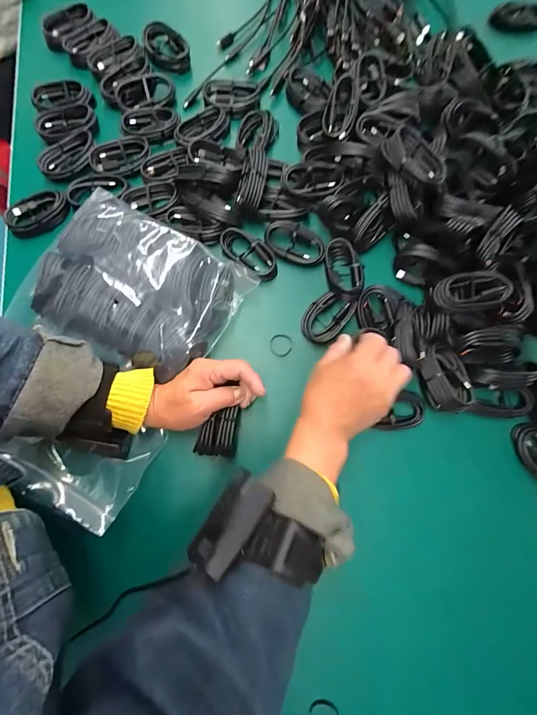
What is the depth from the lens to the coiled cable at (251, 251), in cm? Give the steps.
Edge pixels: (220, 235), (277, 273)
Actual span parallel to the image plane ≈ 8.1 cm
Apparent span = √((277 − 220)² + (273 − 235)²) = 69 px
Focal length ≈ 340 px
Depth = focal length × actual span ÷ apparent span = 340 × 8.1 ÷ 69 = 39.9 cm
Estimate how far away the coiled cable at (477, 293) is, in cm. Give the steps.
Edge pixels: (430, 298), (514, 287)
Actual span parallel to the image plane ≈ 8.9 cm
Apparent span = √((514 − 430)² + (298 − 287)²) = 85 px
Depth = focal length × actual span ÷ apparent span = 340 × 8.9 ÷ 85 = 35.6 cm
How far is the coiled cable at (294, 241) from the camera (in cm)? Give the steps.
Edge pixels: (266, 229), (323, 259)
Actual span parallel to the image plane ≈ 7.7 cm
Apparent span = √((323 − 266)² + (259 − 229)²) = 64 px
Depth = focal length × actual span ÷ apparent span = 340 × 7.7 ÷ 64 = 40.9 cm
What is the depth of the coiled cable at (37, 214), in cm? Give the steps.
Edge pixels: (7, 227), (68, 201)
Actual span parallel to the image plane ≈ 8.0 cm
Apparent span = √((68 − 7)² + (227 − 201)²) = 66 px
Depth = focal length × actual span ÷ apparent span = 340 × 8.0 ÷ 66 = 41.2 cm
